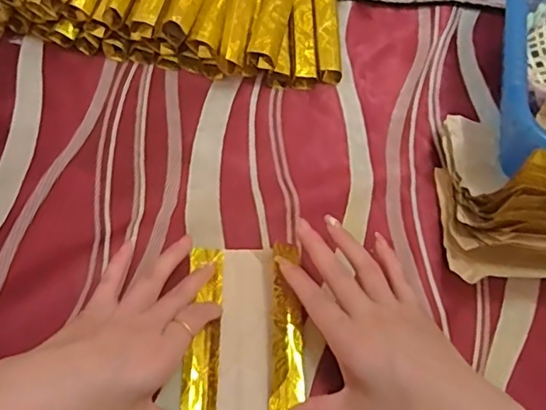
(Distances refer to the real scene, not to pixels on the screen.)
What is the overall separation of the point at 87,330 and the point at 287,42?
0.318 metres

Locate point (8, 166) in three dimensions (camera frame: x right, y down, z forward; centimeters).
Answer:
(-22.2, -3.2, 44.0)

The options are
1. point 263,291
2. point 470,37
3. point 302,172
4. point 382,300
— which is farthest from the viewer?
point 470,37

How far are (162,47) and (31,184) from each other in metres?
0.171

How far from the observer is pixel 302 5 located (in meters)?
0.522

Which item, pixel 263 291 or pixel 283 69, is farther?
pixel 283 69

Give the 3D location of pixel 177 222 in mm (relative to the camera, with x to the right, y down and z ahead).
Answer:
(-77, 14, 424)

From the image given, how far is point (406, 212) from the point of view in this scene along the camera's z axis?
442mm

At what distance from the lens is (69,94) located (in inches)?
18.96

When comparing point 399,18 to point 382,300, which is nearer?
point 382,300

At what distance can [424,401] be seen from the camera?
317mm

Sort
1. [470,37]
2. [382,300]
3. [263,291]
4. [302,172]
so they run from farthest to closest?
[470,37] > [302,172] > [263,291] > [382,300]

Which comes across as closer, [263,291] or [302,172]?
[263,291]

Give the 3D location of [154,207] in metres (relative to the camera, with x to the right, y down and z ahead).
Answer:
(-0.097, 0.002, 0.432)

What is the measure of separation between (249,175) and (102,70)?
0.178 metres

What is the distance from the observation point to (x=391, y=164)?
18.39 inches

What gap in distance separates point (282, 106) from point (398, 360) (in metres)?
0.258

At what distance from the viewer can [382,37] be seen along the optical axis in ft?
1.784

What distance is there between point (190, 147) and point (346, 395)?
24.0 cm

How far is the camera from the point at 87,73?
49.6 cm

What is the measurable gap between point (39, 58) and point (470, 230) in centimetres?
41.5

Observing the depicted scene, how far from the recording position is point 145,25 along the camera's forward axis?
46.7cm

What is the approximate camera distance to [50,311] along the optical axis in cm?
38.3
